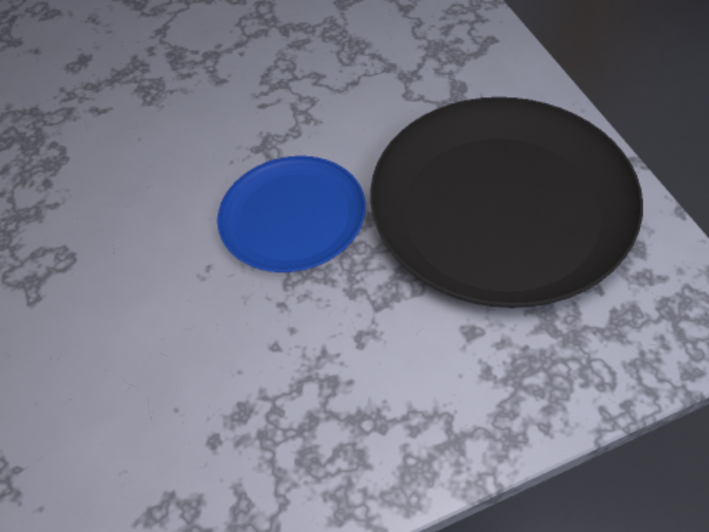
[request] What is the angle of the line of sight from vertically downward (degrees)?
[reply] roughly 35°
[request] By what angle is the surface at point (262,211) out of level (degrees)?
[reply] roughly 0°
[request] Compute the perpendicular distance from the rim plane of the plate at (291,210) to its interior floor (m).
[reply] roughly 0.007 m
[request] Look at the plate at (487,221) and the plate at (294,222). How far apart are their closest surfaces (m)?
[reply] roughly 0.013 m
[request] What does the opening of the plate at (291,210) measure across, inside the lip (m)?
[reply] roughly 0.128 m
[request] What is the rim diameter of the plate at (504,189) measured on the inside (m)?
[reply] roughly 0.229 m
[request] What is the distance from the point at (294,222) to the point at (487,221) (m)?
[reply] roughly 0.173 m
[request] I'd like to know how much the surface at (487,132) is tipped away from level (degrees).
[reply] roughly 28°
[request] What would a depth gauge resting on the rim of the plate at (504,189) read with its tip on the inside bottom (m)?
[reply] roughly 0.026 m
